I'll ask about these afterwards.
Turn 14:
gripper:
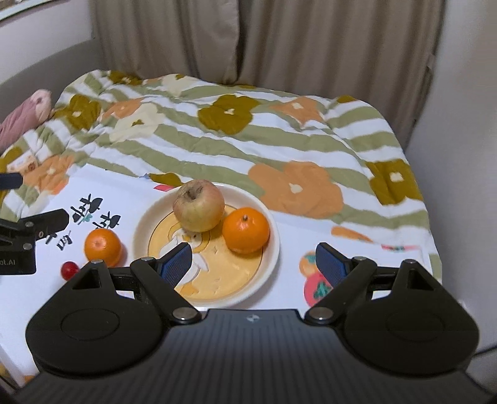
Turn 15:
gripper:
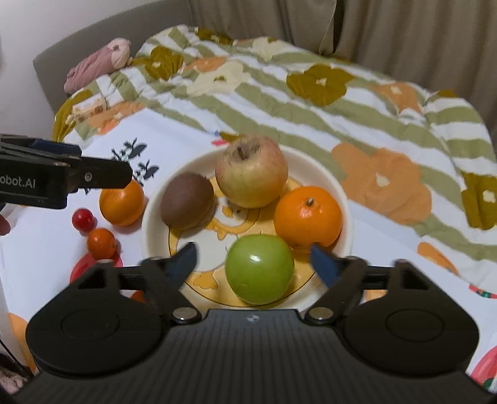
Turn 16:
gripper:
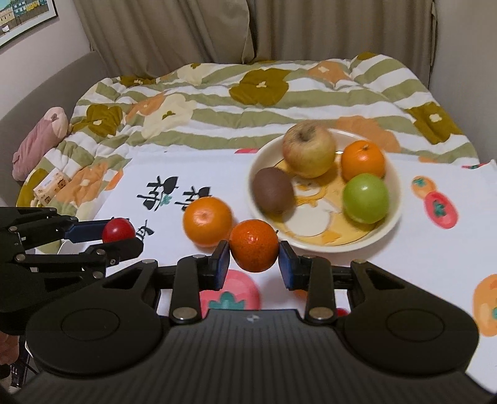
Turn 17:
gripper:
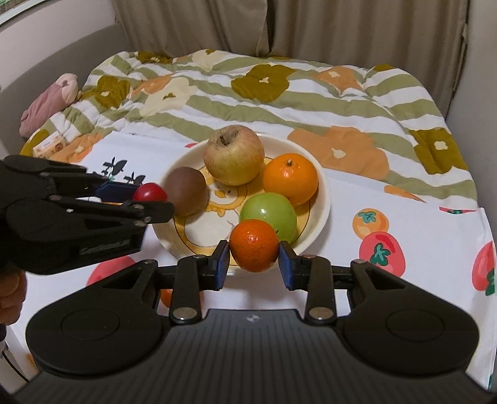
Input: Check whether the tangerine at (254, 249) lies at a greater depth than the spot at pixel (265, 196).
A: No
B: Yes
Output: A: No
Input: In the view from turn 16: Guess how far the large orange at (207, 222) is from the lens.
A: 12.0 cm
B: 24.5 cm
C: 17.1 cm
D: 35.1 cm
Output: B: 24.5 cm
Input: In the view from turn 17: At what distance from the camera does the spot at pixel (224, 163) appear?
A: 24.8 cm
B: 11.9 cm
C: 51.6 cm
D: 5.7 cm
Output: A: 24.8 cm
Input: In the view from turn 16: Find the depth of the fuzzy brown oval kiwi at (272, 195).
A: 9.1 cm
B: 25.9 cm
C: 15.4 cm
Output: B: 25.9 cm
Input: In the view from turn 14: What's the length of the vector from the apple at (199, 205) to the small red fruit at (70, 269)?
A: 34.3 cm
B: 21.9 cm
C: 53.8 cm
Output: B: 21.9 cm
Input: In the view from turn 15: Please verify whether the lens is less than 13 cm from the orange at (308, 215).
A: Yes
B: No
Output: B: No
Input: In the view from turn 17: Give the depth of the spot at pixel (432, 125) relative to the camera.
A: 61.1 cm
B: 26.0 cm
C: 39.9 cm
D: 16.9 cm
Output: A: 61.1 cm
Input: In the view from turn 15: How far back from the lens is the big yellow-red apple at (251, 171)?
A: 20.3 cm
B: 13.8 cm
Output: A: 20.3 cm
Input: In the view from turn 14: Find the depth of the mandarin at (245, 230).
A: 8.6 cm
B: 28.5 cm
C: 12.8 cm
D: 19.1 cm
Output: B: 28.5 cm
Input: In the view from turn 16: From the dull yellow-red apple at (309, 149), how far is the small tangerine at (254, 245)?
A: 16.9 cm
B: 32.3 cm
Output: A: 16.9 cm
